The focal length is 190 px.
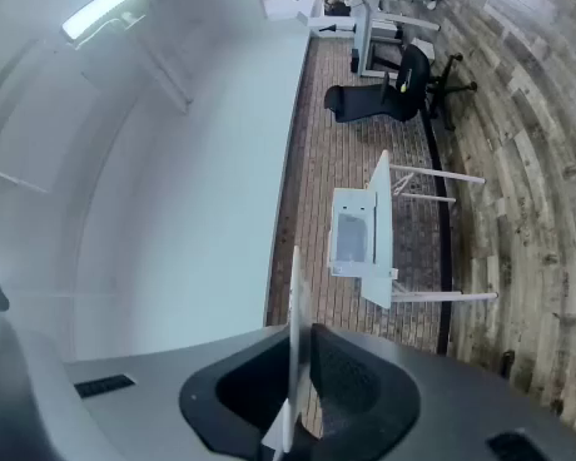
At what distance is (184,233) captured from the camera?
5.105 ft

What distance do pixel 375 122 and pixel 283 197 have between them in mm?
1202

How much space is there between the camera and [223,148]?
5.568ft

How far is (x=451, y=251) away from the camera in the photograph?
1228mm

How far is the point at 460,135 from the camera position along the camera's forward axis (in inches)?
43.02

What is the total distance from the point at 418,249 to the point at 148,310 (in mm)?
2408

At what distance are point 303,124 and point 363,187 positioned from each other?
0.89 m

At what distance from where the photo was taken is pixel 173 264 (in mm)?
1512

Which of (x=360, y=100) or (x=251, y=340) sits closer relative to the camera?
(x=251, y=340)

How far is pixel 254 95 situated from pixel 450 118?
6.398 feet

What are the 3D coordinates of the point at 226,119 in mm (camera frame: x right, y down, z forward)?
(-662, -1149, 1795)

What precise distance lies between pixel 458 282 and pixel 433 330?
1.396ft

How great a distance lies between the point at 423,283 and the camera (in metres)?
1.23

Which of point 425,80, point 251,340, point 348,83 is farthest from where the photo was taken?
point 348,83

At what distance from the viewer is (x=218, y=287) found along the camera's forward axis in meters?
1.39

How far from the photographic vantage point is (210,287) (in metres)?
1.40

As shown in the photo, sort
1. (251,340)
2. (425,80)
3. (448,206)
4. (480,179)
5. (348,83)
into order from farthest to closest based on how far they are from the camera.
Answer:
(348,83) → (448,206) → (425,80) → (480,179) → (251,340)

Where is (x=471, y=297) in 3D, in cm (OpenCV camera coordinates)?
(100.0, 37.0, 72.7)

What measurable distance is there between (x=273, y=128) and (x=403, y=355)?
6.178ft

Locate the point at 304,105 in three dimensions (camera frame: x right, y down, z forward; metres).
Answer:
(0.156, -1.333, 1.812)

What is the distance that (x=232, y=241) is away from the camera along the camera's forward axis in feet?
4.78

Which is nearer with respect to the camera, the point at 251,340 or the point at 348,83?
the point at 251,340

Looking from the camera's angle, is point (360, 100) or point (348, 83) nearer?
point (360, 100)
